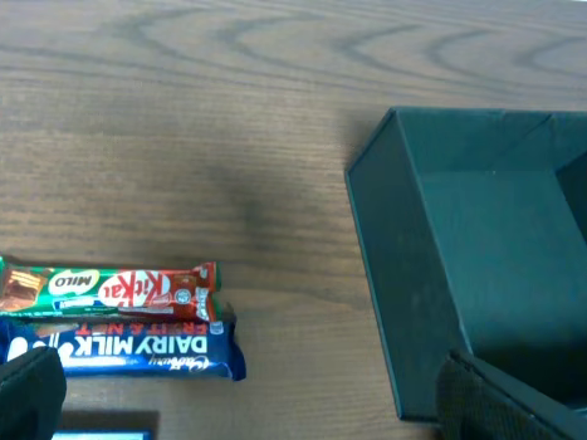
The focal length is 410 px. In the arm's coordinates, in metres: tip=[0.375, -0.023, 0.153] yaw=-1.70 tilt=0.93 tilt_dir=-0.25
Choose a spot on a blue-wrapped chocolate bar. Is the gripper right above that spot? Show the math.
Blue-wrapped chocolate bar: at (175, 350)
Going straight down, the gripper lands at: (199, 404)
Error right in the picture ≈ -0.017 m
Error up in the picture ≈ 0.028 m
Picture right, in the arm's axes = (cos(yaw), sin(yaw)) = (cos(-1.70), sin(-1.70)) = (-0.129, -0.992)
Picture up, in the arm's axes = (-sin(yaw), cos(yaw)) = (0.992, -0.129)
Move = error right × picture right + error up × picture up = -0.017 × (-0.129, -0.992) + 0.028 × (0.992, -0.129) = (0.030, 0.013) m
Target = tip + move = (0.375, -0.023) + (0.030, 0.013) = (0.405, -0.010) m
Distance to move = √(0.030² + 0.013²) = 0.033 m
Lined up (within 0.02 m)? 0.033 ≥ 0.02, so no
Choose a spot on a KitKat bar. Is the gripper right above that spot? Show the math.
KitKat bar: at (33, 291)
Going straight down, the gripper lands at: (199, 404)
Error right in the picture ≈ -0.099 m
Error up in the picture ≈ 0.057 m
Picture right, in the arm's axes = (cos(yaw), sin(yaw)) = (cos(-1.70), sin(-1.70)) = (-0.129, -0.992)
Picture up, in the arm's axes = (-sin(yaw), cos(yaw)) = (0.992, -0.129)
Move = error right × picture right + error up × picture up = -0.099 × (-0.129, -0.992) + 0.057 × (0.992, -0.129) = (0.069, 0.091) m
Target = tip + move = (0.375, -0.023) + (0.069, 0.091) = (0.444, 0.068) m
Distance to move = √(0.069² + 0.091²) = 0.114 m
Lined up (within 0.02 m)? 0.114 ≥ 0.02, so no
